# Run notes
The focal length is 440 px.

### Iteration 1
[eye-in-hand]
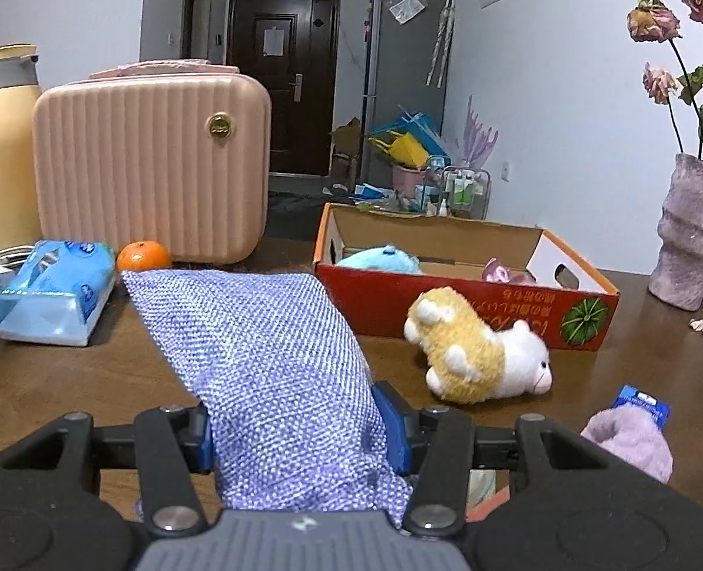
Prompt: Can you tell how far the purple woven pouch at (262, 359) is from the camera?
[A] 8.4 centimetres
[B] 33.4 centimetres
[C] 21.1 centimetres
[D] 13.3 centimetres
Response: D

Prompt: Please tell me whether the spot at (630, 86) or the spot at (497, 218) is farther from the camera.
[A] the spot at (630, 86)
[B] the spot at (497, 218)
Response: B

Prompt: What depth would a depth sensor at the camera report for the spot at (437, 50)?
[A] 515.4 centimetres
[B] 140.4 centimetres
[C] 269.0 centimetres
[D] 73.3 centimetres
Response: C

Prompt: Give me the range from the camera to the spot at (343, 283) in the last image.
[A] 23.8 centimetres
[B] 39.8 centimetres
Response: B


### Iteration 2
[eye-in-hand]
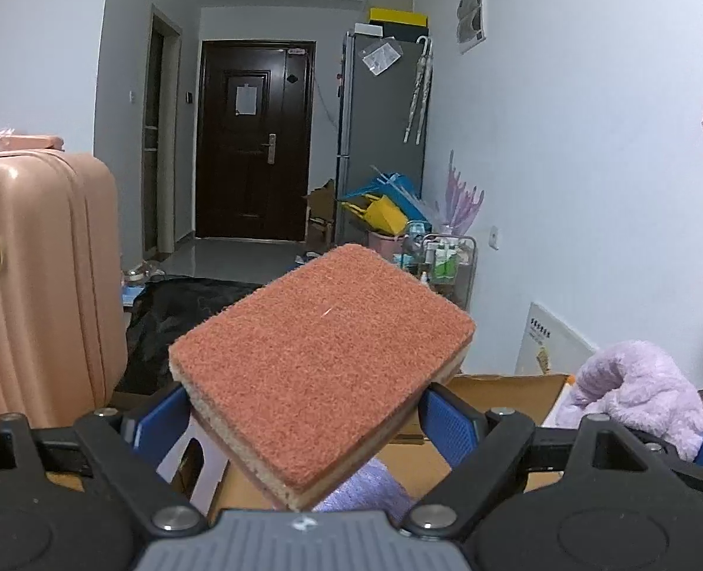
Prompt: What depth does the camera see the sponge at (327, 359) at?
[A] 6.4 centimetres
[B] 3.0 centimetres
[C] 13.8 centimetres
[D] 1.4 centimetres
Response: C

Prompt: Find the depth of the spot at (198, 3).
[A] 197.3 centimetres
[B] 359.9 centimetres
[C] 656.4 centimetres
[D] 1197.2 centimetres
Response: B

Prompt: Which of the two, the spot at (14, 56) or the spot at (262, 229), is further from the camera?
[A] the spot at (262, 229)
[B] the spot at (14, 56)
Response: A

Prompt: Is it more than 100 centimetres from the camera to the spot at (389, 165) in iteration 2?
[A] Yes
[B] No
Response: A


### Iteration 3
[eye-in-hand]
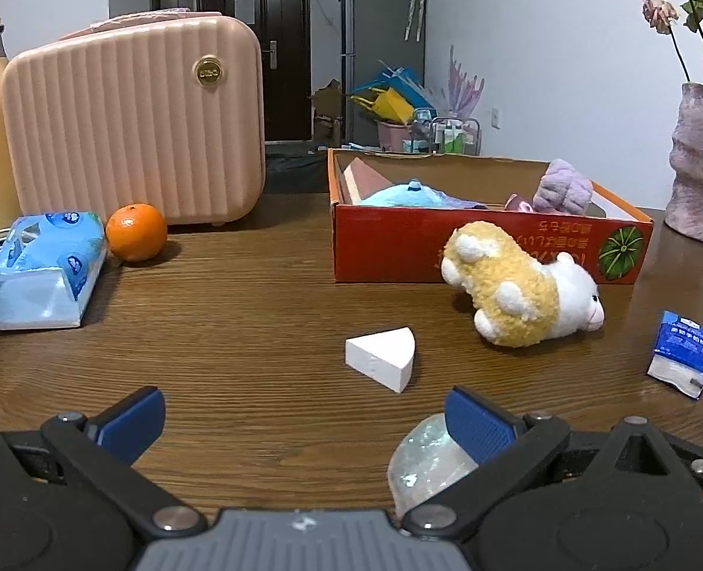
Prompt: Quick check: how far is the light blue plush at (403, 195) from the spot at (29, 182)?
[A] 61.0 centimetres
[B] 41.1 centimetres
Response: B

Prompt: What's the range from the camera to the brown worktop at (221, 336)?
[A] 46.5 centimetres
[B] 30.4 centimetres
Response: B

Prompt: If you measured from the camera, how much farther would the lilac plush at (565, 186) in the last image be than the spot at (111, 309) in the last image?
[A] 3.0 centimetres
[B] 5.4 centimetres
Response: B


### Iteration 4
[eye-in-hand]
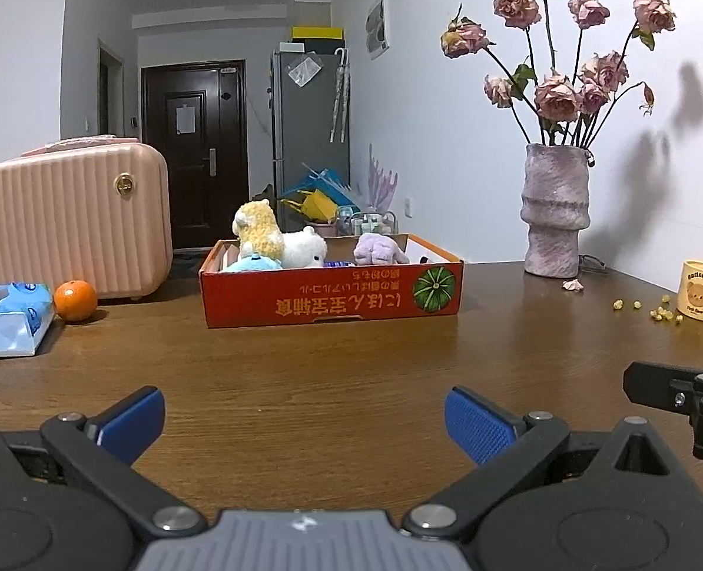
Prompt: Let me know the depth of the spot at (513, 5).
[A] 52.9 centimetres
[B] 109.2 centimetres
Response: A

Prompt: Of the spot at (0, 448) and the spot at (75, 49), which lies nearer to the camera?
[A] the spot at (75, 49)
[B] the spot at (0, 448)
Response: B

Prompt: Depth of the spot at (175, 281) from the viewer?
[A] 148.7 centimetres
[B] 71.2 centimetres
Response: B

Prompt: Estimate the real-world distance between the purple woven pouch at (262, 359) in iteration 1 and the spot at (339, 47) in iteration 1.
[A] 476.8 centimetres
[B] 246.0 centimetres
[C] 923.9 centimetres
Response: A

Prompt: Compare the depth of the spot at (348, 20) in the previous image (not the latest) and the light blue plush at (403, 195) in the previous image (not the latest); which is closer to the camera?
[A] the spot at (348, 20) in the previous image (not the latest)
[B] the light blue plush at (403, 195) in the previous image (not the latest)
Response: B

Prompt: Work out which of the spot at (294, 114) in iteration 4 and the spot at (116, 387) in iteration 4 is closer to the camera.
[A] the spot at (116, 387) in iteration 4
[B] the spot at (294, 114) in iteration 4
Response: A

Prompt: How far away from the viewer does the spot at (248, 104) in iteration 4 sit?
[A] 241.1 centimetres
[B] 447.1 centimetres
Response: B

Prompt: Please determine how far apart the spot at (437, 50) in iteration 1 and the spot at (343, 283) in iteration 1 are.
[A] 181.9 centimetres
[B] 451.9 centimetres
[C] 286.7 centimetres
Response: C

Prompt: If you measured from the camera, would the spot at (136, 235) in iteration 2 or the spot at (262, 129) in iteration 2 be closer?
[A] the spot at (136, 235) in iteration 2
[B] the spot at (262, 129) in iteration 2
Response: A

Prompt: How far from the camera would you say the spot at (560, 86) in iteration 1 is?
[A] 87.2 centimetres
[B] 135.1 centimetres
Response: B

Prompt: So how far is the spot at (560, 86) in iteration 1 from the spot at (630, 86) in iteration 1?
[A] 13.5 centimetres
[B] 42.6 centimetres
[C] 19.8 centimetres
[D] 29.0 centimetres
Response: B

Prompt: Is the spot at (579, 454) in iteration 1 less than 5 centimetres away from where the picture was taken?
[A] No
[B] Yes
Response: A

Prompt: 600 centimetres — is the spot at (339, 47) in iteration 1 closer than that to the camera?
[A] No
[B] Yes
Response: B

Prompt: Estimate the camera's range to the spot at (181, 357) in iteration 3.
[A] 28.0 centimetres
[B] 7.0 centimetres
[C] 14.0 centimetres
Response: A

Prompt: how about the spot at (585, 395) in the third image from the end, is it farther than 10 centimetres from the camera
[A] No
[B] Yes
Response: B

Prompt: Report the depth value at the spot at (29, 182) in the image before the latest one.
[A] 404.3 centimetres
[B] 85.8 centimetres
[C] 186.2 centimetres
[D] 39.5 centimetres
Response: D

